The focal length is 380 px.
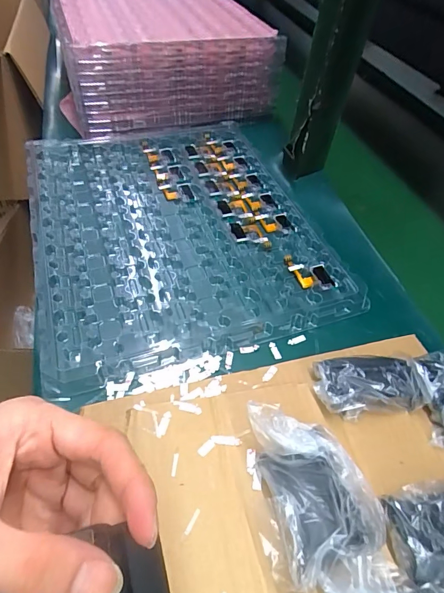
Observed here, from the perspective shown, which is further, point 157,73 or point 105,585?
point 157,73

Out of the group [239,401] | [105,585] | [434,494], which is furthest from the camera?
[239,401]

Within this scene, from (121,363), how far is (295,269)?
0.663 feet

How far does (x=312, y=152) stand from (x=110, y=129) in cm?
28.6

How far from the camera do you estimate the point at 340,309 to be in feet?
1.199

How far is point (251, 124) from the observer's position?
615mm

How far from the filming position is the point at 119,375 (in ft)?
1.024

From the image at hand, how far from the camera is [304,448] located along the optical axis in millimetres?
236

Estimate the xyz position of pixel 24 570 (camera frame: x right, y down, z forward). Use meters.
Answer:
(-0.066, 0.091, 0.126)

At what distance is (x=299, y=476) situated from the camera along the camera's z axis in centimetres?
24.5

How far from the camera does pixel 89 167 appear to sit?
0.502m

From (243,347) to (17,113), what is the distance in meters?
0.558

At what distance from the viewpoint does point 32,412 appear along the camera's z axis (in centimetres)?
16.9

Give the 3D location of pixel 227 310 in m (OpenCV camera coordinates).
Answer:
(0.005, 0.013, 0.360)

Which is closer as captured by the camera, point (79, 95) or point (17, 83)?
point (79, 95)

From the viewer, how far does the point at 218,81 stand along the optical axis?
56.1 cm

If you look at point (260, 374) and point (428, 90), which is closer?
point (260, 374)

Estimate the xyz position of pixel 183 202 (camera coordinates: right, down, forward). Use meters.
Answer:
(-0.047, -0.116, 0.466)

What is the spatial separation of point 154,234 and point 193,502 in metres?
0.276

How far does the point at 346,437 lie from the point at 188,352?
14.2cm

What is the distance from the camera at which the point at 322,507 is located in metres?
0.232

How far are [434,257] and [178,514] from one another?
596mm

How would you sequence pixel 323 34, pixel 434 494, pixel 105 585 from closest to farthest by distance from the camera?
pixel 105 585 → pixel 434 494 → pixel 323 34
